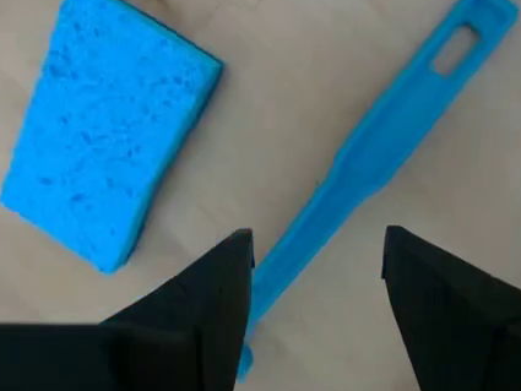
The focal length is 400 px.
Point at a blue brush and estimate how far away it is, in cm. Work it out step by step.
Pixel: (410, 107)
Endpoints: (346, 141), (391, 177)
Apparent size = √((391 - 346)² + (177 - 141)²) = 58 px
Physical size ≈ 2.0 cm
Depth = focal length · physical size / apparent size = 400 · 2.0 / 58 = 13.8 cm
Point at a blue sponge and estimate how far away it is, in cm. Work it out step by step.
Pixel: (129, 80)
Endpoints: (33, 94), (169, 162)
Apparent size = √((169 - 33)² + (162 - 94)²) = 152 px
Physical size ≈ 6.3 cm
Depth = focal length · physical size / apparent size = 400 · 6.3 / 152 = 16.6 cm
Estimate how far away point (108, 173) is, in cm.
16.5
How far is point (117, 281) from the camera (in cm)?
20.2
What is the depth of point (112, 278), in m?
0.20
